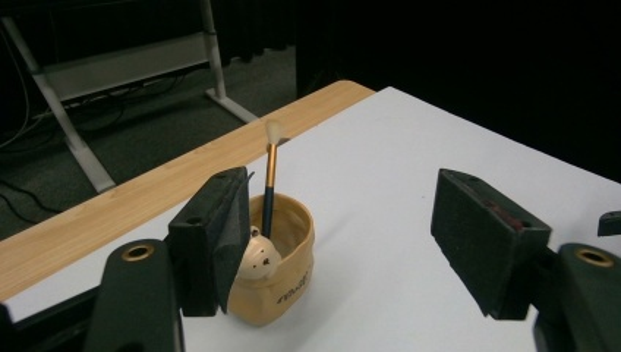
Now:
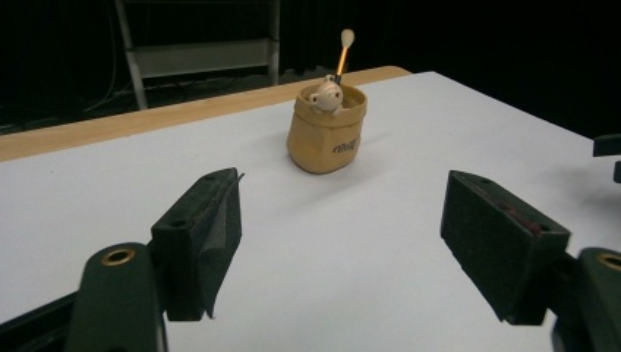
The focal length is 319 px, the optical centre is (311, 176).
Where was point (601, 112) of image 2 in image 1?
[569, 104]
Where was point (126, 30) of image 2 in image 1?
[25, 49]
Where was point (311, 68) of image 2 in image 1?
[258, 52]
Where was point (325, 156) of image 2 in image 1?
[269, 310]
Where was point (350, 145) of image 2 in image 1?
[300, 284]
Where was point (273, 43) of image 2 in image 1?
[209, 37]
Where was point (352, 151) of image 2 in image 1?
[303, 287]
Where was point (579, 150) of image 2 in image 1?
[566, 190]
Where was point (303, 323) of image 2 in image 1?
out of view
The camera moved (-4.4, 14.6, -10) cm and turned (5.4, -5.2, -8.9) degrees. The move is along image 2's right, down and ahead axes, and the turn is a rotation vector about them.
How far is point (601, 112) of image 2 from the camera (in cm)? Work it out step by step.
Same point in image 1: (569, 104)
Lens distortion: small
Without the rotation = (569, 104) rotated by (-5.4, 5.2, 8.9) degrees = (624, 176)
Disparity in y = 176 - 112 = 64 px
Pixels from centre = 176 - 176 = 0 px
Depth = (focal length * move down - pixels from centre * move ahead) / disparity = (319 * 14.6 - 0 * (-10)) / 64 = (4657.4 - 0) / 64 = 4657.4 / 64 = 72.8 cm
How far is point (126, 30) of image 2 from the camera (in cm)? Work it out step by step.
Same point in image 1: (25, 49)
Lens distortion: small
Without the rotation = (25, 49) rotated by (-5.4, 5.2, 8.9) degrees = (100, 54)
Disparity in x = 100 - 126 = -26 px
Pixels from centre = 100 - 311 = -211 px
Depth = (focal length * move right - pixels from centre * move ahead) / disparity = (319 * (-4.4) - (-211) * (-10)) / (-26) = (-1403.6 - 2110) / (-26) = -3513.6 / (-26) = 135.1 cm
